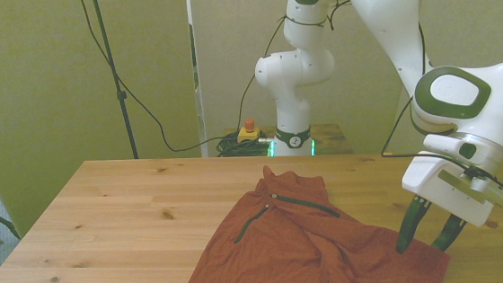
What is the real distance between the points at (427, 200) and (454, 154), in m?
0.084
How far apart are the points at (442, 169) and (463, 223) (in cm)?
13.1
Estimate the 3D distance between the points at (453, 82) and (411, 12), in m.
0.180
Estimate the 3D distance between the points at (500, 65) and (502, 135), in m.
0.116
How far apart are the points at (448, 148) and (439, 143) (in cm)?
1.8
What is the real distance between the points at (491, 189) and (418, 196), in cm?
14.5
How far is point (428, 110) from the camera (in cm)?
59.1
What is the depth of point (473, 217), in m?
0.613
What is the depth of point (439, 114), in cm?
58.5
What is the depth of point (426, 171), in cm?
54.4
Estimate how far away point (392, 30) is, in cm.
67.8
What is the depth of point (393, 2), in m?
0.635
